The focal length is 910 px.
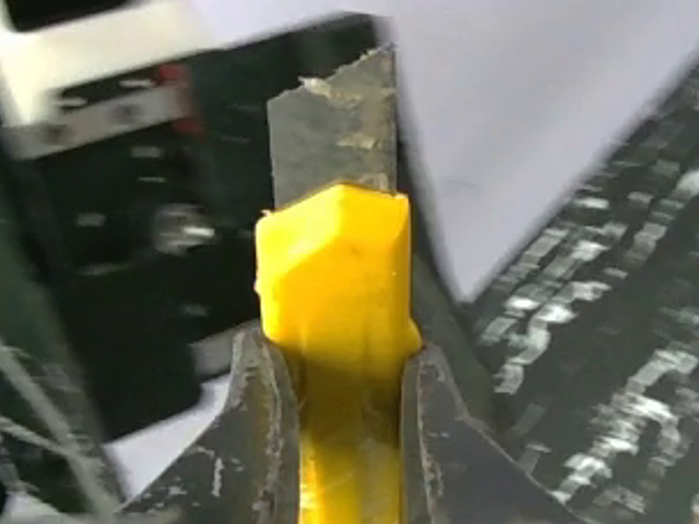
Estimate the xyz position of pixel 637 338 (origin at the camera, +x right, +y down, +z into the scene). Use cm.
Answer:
(22.2, 5.9, 69.2)

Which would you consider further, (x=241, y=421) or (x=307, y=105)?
(x=307, y=105)

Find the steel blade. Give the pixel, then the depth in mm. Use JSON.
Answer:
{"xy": [328, 125], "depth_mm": 143}

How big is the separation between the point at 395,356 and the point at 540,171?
754 millimetres

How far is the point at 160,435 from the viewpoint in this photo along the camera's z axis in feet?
2.999

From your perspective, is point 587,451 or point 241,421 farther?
point 587,451

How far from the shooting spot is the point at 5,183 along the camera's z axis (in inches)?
9.21

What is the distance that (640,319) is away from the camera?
0.699 meters

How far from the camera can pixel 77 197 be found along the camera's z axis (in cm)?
25.7

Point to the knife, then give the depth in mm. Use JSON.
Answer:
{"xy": [340, 282], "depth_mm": 129}

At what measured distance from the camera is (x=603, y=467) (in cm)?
65.5

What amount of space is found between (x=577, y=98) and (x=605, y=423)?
31.8 centimetres

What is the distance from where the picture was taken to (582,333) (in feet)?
2.414

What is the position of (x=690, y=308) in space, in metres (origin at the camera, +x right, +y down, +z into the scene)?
(0.255, 0.034, 0.667)

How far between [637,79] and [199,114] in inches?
26.02

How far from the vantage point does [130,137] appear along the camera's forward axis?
0.259 m

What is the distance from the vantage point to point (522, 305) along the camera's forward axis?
808 millimetres

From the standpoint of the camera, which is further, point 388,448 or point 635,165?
point 635,165

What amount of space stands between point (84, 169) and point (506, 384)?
574 mm
